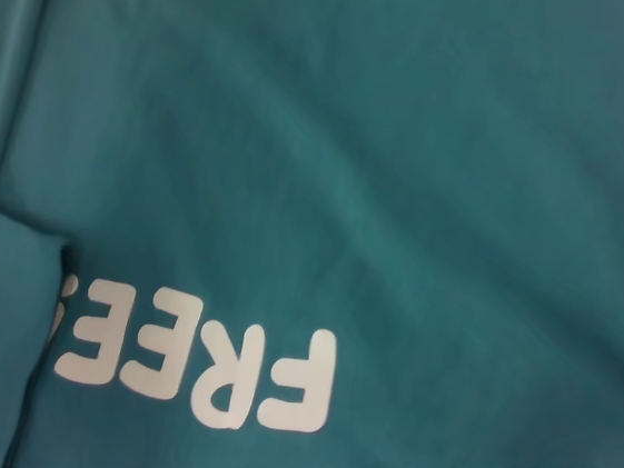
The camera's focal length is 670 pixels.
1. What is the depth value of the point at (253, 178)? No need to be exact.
36 cm
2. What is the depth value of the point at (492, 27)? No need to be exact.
35 cm
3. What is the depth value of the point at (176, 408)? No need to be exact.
33 cm
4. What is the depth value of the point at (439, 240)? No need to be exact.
32 cm
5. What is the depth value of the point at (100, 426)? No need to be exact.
34 cm
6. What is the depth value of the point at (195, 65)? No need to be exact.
40 cm
